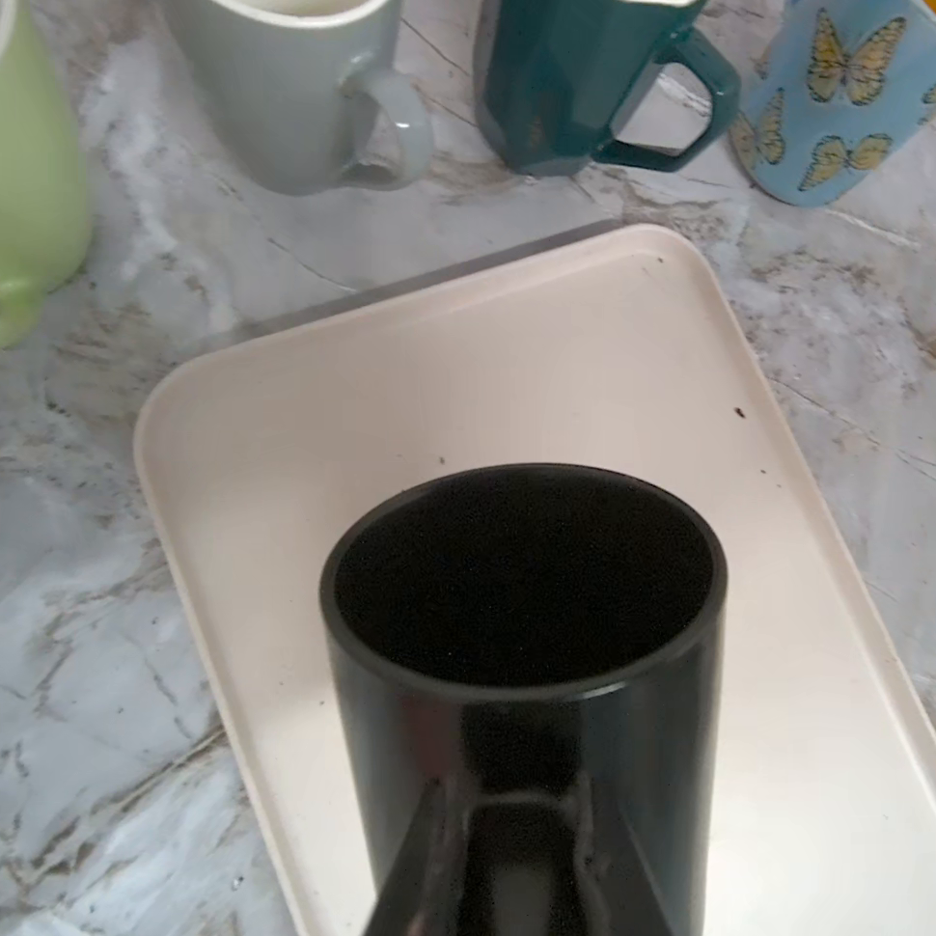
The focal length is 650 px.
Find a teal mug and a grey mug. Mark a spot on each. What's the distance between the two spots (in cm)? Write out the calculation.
Teal mug: pixel (545, 74), depth: about 25.8 cm
Grey mug: pixel (264, 94), depth: about 21.8 cm
Offset in the image plane: about 9.9 cm
Depth offset = 25.8 - 21.8 = 4.0 cm
Total distance = sqrt(offset in the image plane^2 + depth offset^2) = sqrt(9.9^2 + 4.0^2) = 10.7 cm
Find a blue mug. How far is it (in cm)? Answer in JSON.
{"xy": [837, 74], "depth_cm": 30.1}
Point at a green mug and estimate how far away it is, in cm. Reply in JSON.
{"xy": [17, 146], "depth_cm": 18.4}
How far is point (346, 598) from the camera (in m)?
0.123
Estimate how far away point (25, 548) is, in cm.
22.6
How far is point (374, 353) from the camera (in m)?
0.276
